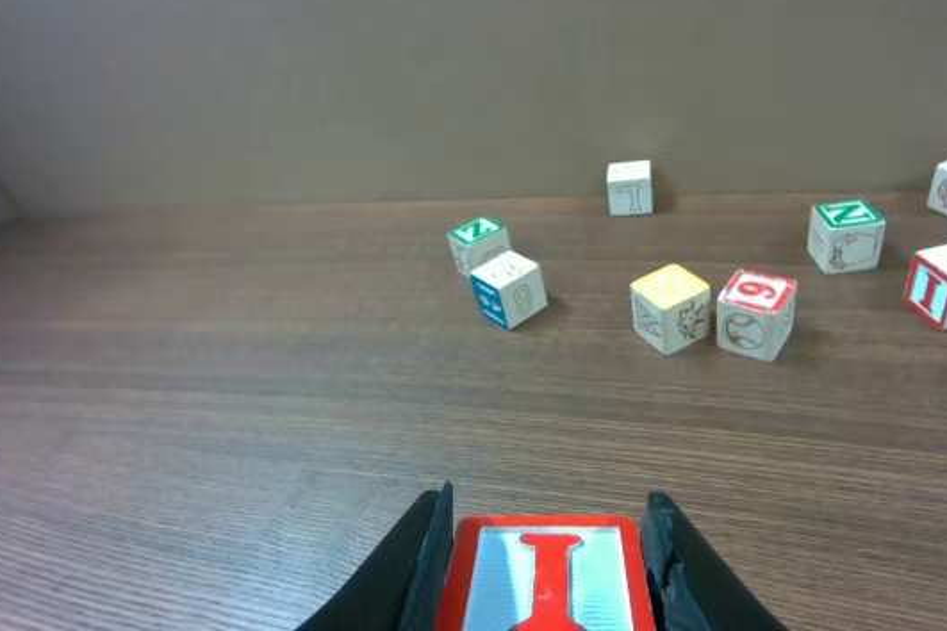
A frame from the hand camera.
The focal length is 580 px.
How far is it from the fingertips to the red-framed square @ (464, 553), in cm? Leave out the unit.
1.6

